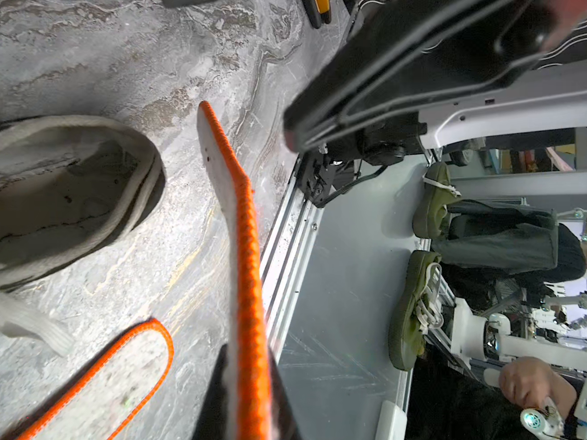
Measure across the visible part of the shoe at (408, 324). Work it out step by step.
Real span ≈ 24.7 cm
Edge pixels: (401, 369), (421, 250)
Apparent span = √((421 − 401)² + (369 − 250)²) = 121 px
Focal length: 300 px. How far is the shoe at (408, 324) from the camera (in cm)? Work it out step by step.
Depth = focal length × real span ÷ apparent span = 300 × 24.7 ÷ 121 = 61.2 cm
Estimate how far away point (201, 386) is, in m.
0.311
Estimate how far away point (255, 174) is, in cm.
37.0
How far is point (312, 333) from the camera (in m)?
0.436
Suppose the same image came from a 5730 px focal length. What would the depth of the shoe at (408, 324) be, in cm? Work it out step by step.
Depth = focal length × real span ÷ apparent span = 5730 × 24.7 ÷ 121 = 1169.7 cm
